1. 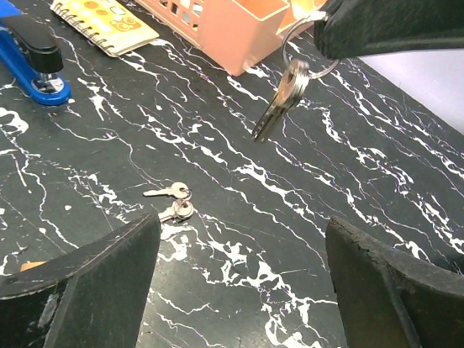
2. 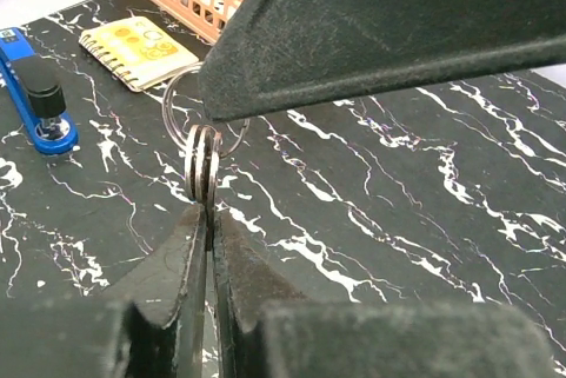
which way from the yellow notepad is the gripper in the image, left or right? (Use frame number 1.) Right.
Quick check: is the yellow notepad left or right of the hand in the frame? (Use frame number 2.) Left.
